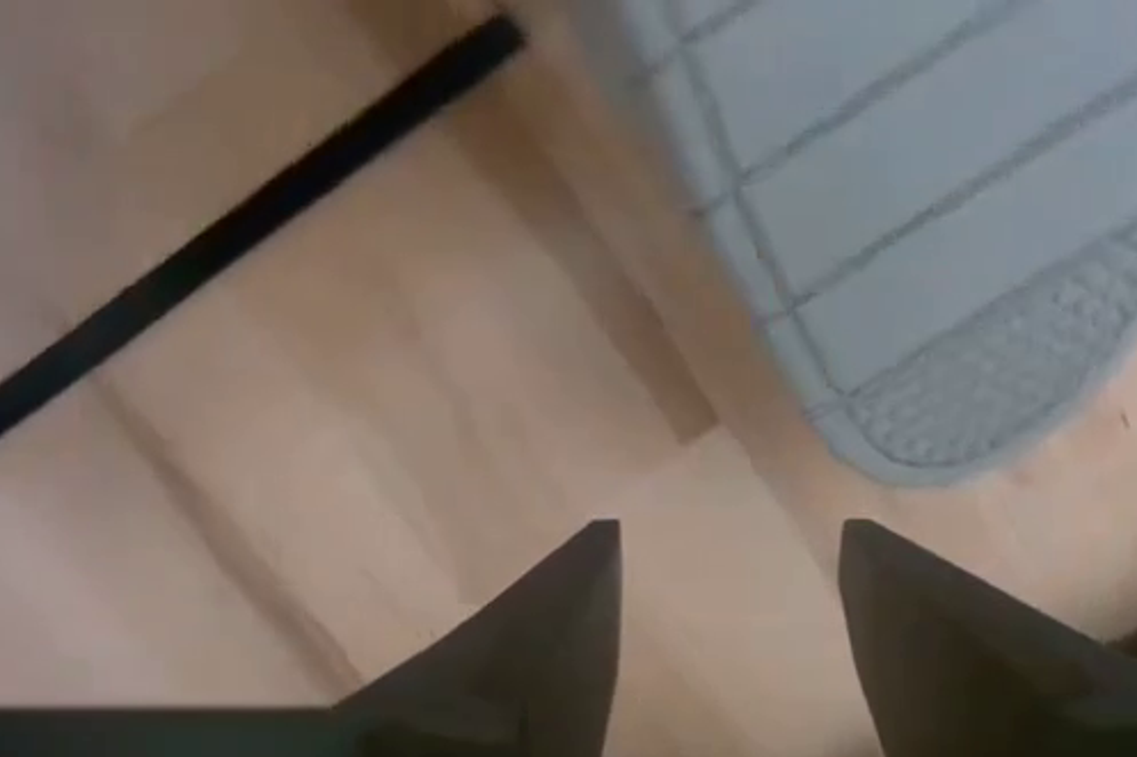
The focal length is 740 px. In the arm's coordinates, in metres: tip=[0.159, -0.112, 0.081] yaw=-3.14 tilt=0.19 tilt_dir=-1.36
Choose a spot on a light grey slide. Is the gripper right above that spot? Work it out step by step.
Light grey slide: at (939, 152)
Going straight down, the gripper lands at: (723, 427)
Error right in the image ≈ 0.038 m
Error up in the image ≈ 0.062 m
Image right, in the arm's axes = (cos(yaw), sin(yaw)) = (cos(-3.14), sin(-3.14)) = (-1.000, -0.002)
Image up, in the arm's axes = (-sin(yaw), cos(yaw)) = (0.002, -1.000)
Move = error right × image right + error up × image up = 0.038 × (-1.000, -0.002) + 0.062 × (0.002, -1.000) = (-0.038, -0.062) m
Target = tip + move = (0.159, -0.112) + (-0.038, -0.062) = (0.121, -0.174) m
Distance to move = √((-0.038)² + (-0.062)²) = 0.073 m
Lined up (within 0.02 m)? 0.073 ≥ 0.02, so no
